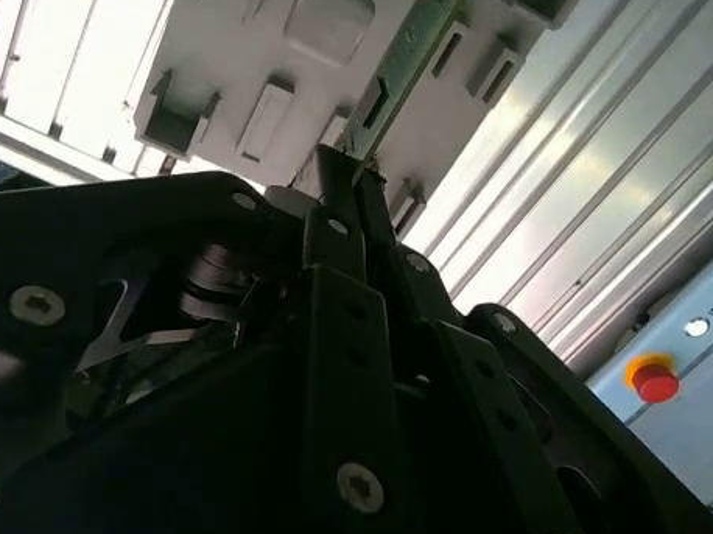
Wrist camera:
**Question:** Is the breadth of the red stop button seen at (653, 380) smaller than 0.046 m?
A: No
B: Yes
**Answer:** B

